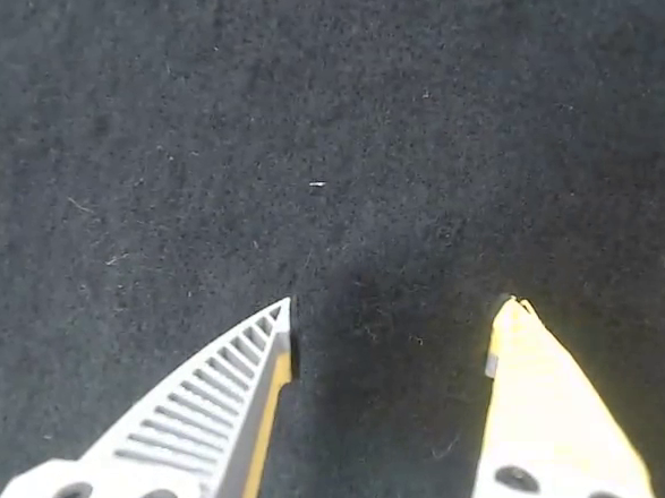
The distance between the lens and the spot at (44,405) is 14.5 centimeters.
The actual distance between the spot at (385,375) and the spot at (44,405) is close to 9.6 centimeters.
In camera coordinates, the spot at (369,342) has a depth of 14.6 centimeters.
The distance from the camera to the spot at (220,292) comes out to 14.7 centimeters.
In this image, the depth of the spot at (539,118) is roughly 15.1 centimeters.
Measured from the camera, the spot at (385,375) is 14.6 centimeters away.
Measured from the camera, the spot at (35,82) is 15.1 centimeters away.
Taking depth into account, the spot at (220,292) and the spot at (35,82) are 8.4 centimeters apart.
